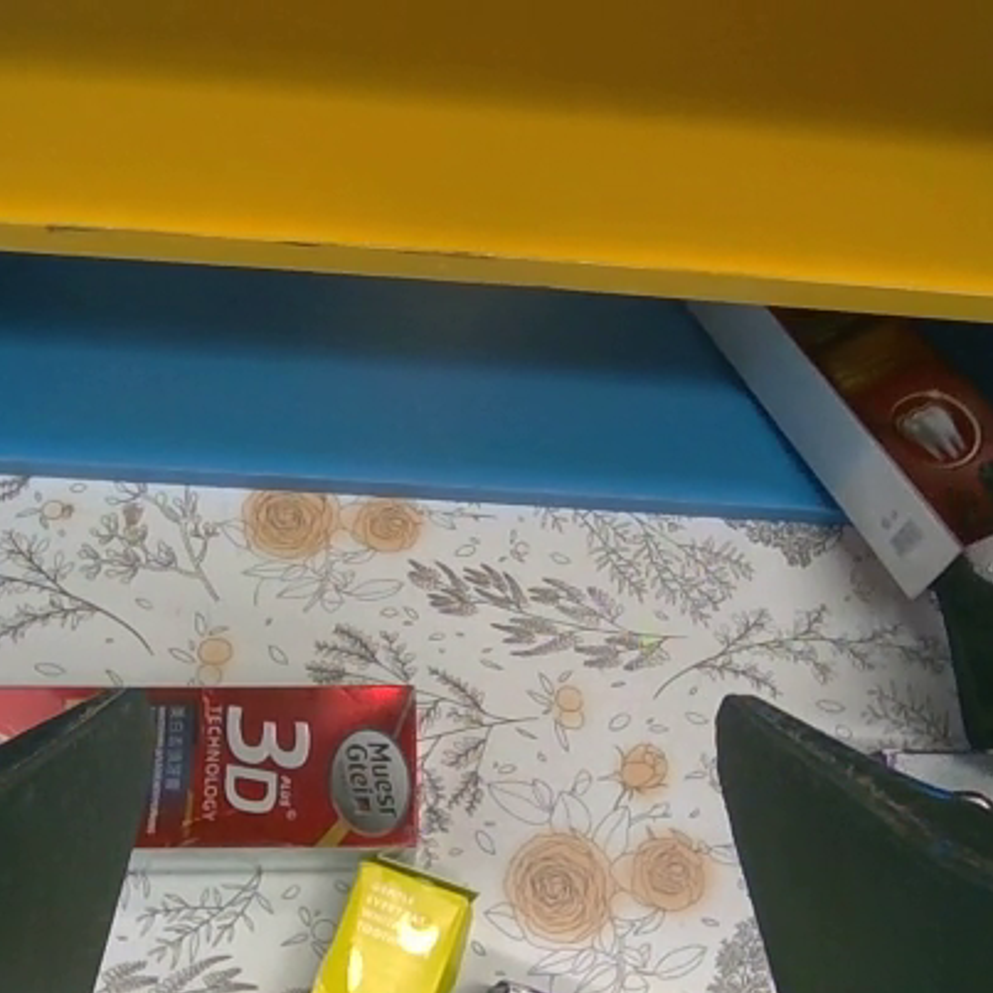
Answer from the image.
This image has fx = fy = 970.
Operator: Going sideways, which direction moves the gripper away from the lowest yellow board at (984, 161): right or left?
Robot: left
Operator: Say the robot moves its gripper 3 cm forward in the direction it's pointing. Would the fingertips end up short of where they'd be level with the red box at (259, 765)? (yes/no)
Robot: Yes
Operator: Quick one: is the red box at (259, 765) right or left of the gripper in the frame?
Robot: left
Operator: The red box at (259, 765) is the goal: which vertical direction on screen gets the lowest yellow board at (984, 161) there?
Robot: down
